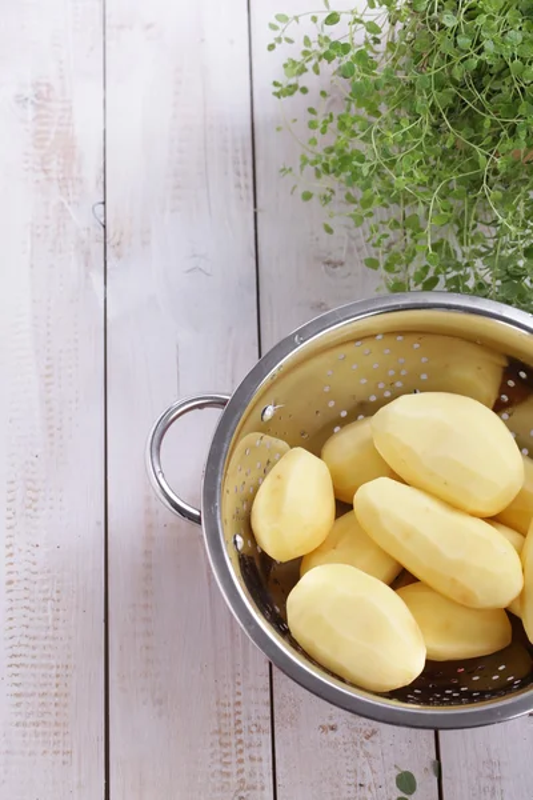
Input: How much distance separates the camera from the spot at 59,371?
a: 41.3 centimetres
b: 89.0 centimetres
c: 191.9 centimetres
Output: b
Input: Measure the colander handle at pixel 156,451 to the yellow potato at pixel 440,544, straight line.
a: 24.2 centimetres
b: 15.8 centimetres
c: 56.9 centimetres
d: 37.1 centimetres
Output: b
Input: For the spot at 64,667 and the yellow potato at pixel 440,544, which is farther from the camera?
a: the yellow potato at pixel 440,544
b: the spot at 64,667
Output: b
